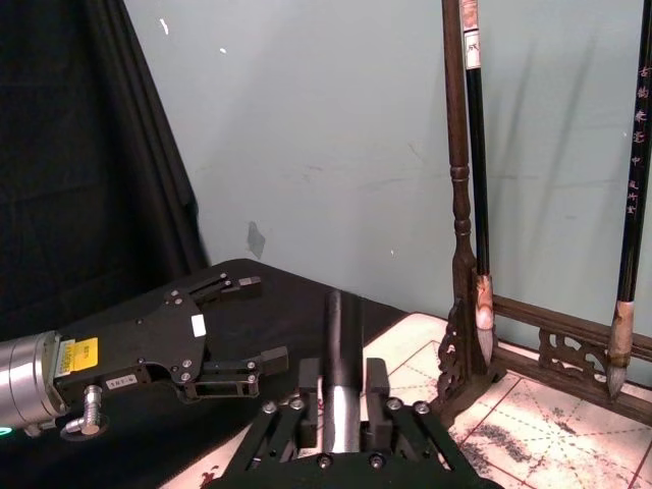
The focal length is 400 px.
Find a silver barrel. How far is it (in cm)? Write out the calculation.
Position in the image: (31, 401)
Endpoints: (24, 337), (34, 424)
Size in pixels = √((34 − 24)² + (424 − 337)²) = 88 px
Physical size ≈ 5.5 cm
Depth = focal length × physical size ÷ size in pixels = 400 × 5.5 ÷ 88 = 25.0 cm
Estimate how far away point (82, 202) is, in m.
0.78
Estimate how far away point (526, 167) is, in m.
0.35
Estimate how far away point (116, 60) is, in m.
0.77
